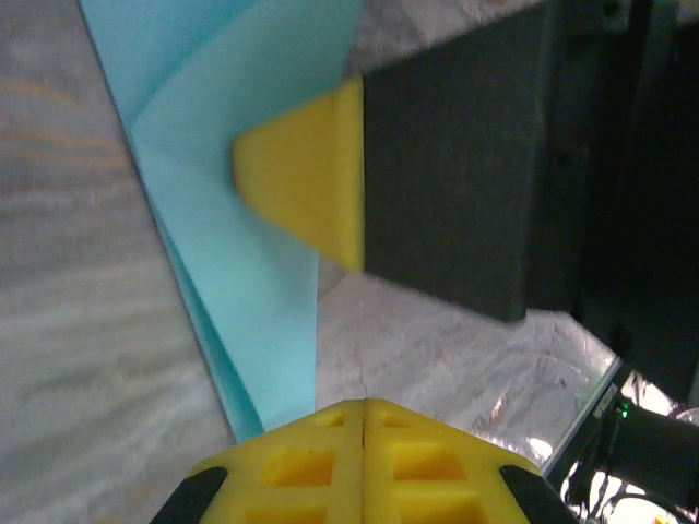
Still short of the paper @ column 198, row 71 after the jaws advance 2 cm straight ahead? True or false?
true
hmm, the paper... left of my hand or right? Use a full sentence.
The side of the gripper that the paper is on is the left.
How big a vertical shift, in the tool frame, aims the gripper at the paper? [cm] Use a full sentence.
The gripper-frame vertical offset from the gripper line to the paper comes out to 6.9 cm up.
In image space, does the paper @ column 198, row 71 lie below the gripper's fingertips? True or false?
False.
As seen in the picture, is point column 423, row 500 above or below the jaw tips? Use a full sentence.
In the picture, point column 423, row 500 is below the jaw tips.
